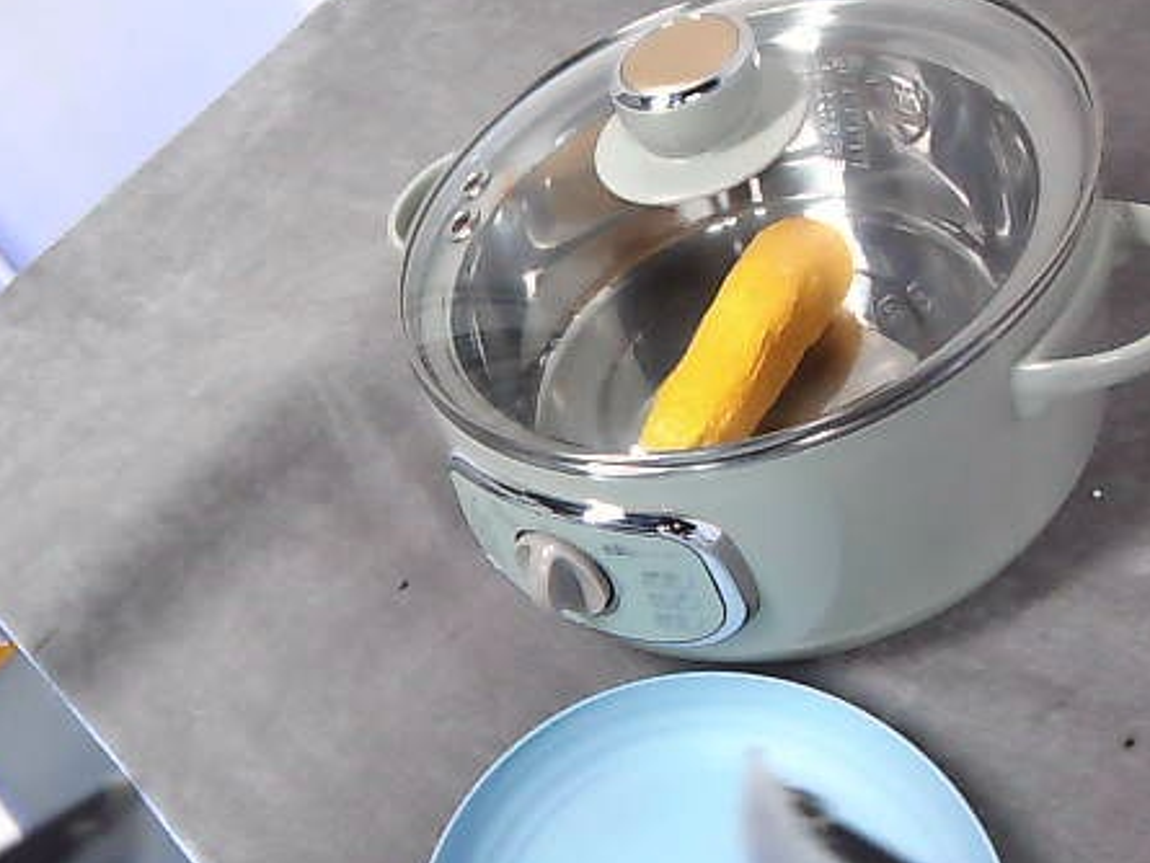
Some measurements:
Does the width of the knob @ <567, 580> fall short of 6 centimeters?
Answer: Yep.
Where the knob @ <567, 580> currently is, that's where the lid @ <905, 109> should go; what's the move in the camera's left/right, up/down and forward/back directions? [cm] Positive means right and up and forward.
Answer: [-13.0, -17.6, -3.4]
